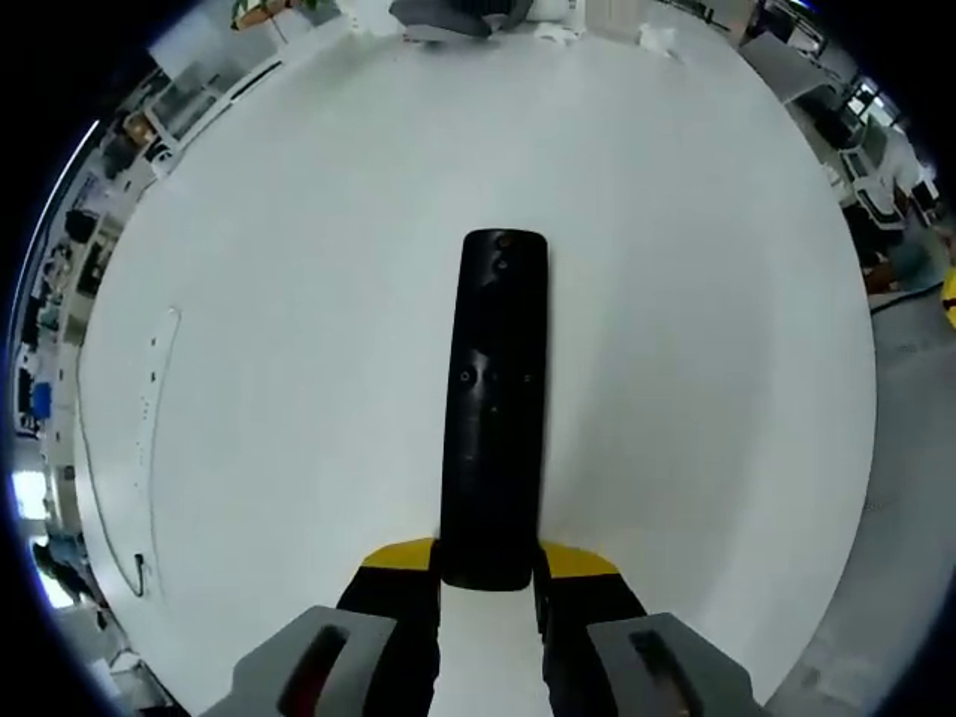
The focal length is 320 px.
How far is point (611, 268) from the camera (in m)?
0.14
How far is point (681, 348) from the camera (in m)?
0.13
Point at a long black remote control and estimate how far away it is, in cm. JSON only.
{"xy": [499, 336], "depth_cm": 11.4}
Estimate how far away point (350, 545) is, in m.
0.12
